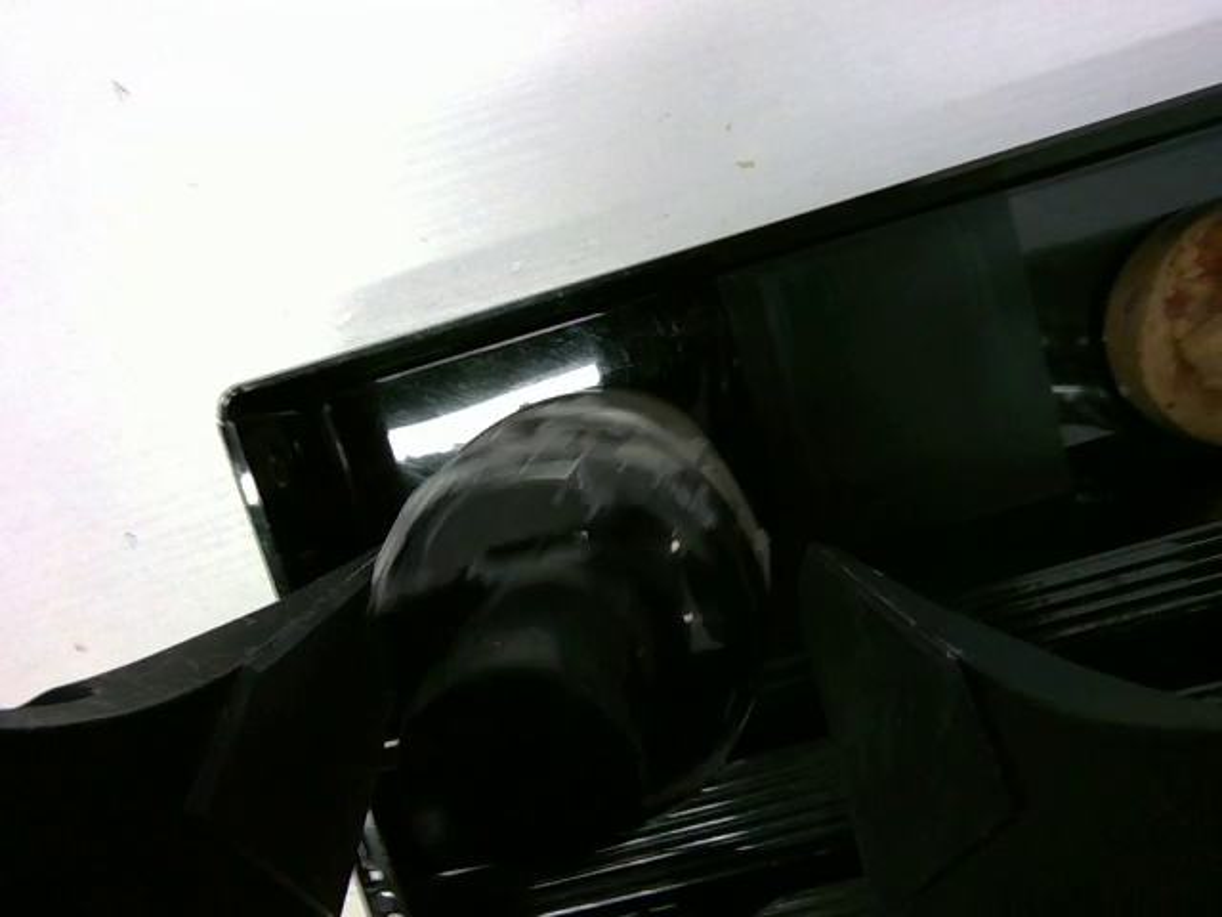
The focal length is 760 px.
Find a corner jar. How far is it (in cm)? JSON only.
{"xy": [554, 612], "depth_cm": 8.3}
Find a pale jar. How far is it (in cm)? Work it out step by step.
Position in the image: (1169, 325)
Edges: (1161, 224), (1161, 425)
Size in the image = 425 − 224 = 201 px
True size ≈ 5.2 cm
Depth = focal length × true size / size in the image = 760 × 5.2 / 201 = 19.7 cm
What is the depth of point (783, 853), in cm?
21.4
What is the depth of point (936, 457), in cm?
20.7
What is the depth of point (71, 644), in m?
0.230
